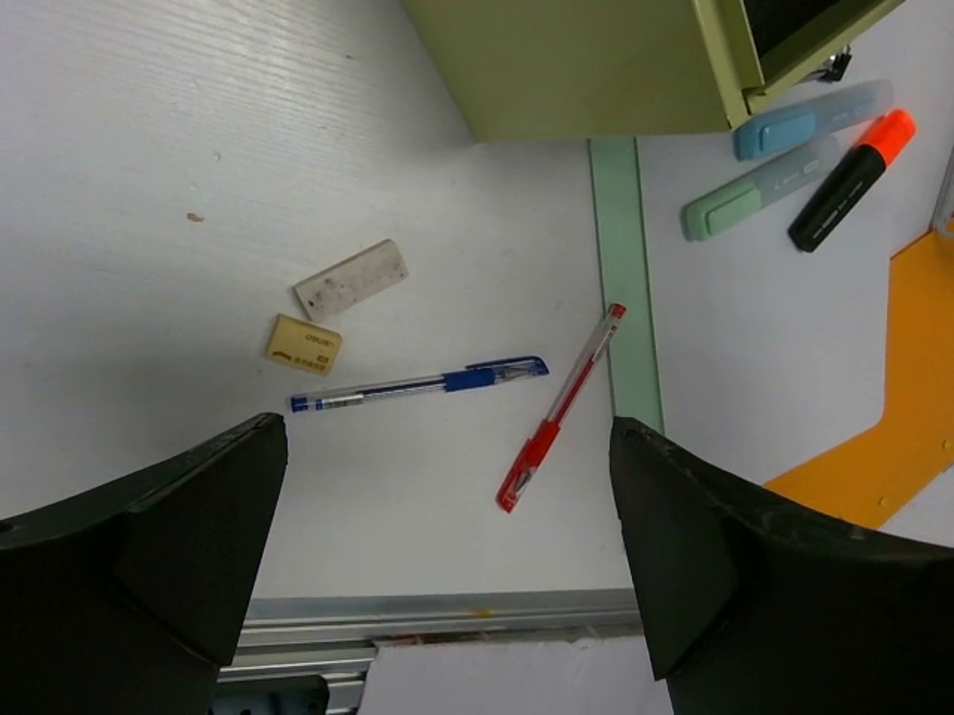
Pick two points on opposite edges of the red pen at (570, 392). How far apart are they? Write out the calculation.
Real span ≈ 14.7 cm
Opposite edges: (501, 506), (623, 306)
Span in the image = √((623 − 501)² + (506 − 306)²) = 234 px
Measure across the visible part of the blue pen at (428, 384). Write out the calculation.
Real span ≈ 14.7 cm
Opposite edges: (291, 408), (544, 364)
Span in the image = √((544 − 291)² + (408 − 364)²) = 257 px
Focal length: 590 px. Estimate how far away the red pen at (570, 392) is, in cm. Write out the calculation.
Distance from the camera = focal length × real span ÷ span in the image = 590 × 14.7 ÷ 234 = 37.1 cm
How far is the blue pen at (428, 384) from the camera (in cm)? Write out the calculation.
Distance from the camera = focal length × real span ÷ span in the image = 590 × 14.7 ÷ 257 = 33.7 cm
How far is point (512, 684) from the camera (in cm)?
43.0
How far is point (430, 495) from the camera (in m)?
0.356
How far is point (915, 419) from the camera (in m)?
0.516
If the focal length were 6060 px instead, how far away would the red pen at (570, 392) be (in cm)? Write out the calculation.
Distance from the camera = focal length × real span ÷ span in the image = 6060 × 14.7 ÷ 234 = 380.7 cm
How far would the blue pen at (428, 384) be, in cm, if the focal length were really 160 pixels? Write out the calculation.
Distance from the camera = focal length × real span ÷ span in the image = 160 × 14.7 ÷ 257 = 9.2 cm
